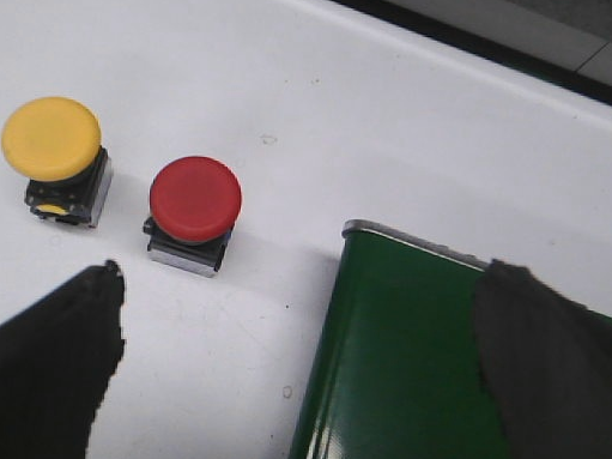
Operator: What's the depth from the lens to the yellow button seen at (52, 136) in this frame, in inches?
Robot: 9.6 inches
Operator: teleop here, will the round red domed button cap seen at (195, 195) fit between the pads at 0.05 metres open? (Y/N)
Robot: Y
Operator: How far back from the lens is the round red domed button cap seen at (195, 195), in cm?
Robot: 24.7 centimetres
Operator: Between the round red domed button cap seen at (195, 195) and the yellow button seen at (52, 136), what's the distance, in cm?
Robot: 6.4 centimetres
